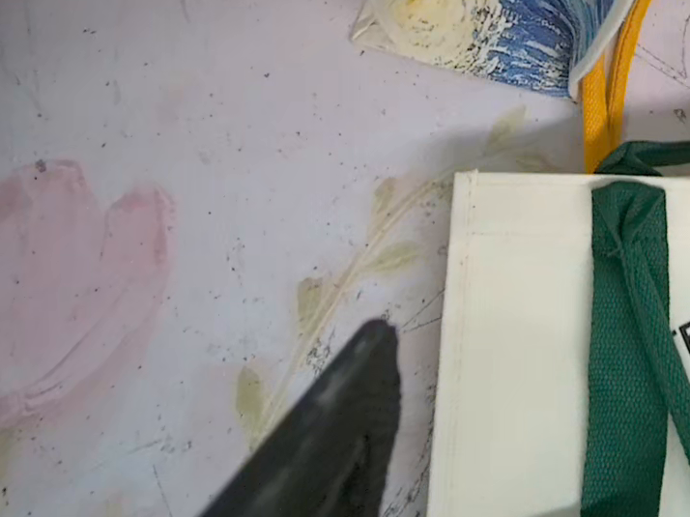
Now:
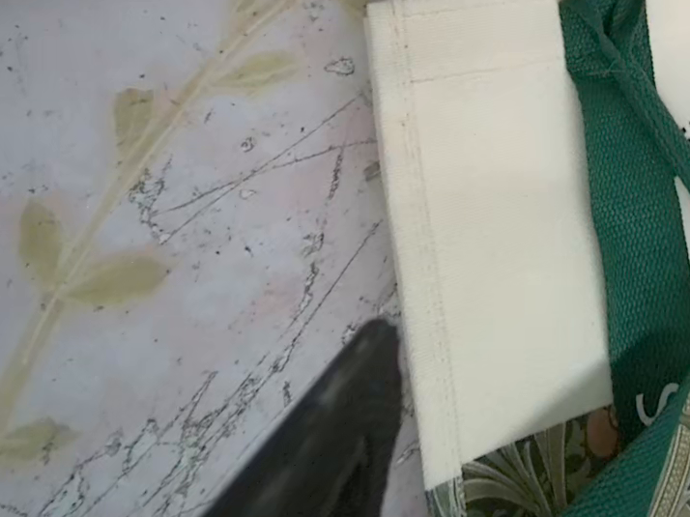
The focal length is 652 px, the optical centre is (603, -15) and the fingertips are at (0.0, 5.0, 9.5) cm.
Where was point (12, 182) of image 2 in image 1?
[232, 352]
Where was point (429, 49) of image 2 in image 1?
[490, 211]
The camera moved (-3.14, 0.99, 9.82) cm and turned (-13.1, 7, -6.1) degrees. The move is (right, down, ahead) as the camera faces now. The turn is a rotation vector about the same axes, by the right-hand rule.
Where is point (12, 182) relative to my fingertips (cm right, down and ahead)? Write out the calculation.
In image 1: (232, 352)
Lens distortion: small
Corrected for the turn = (232, 352) rotated by (13.1, -7, 6.1) degrees = (129, 153)
Disparity in x = 129 - 12 = 117 px
Pixels from centre = 129 - 603 = -474 px
Depth = (focal length * move right - pixels from centre * move ahead) / disparity = (652 * (-3.14) - (-474) * 9.82) / 117 = (-2047.28 - (-4654.68)) / 117 = 2607.4 / 117 = 22.3 cm
Right of the camera: about -20.3 cm
Down from the camera: about 6.3 cm
Offset = (right, down, depth) - fingertips = (-20.3, 6.3, 22.3) - (0.0, 5.0, 9.5) = (-20.3, 1.3, 12.8) cm
Between the fingers? no
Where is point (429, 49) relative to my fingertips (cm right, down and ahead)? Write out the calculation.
In image 1: (490, 211)
Lens distortion: small, but non-square pixels can throw off triangulation
Depth: about 23.4 cm
Right of the camera = (x - centre x) * depth / focal length = (429 - 603) * 23.4 / 652 = -6.2 cm
Down from the camera = (y - centre y) * depth / focal length = (49 - (-15)) * 23.4 / 652 = 2.3 cm
Offset = (right, down, depth) - fingertips = (-6.2, 2.3, 23.4) - (0.0, 5.0, 9.5) = (-6.2, -2.7, 13.9) cm
Between the fingers? no
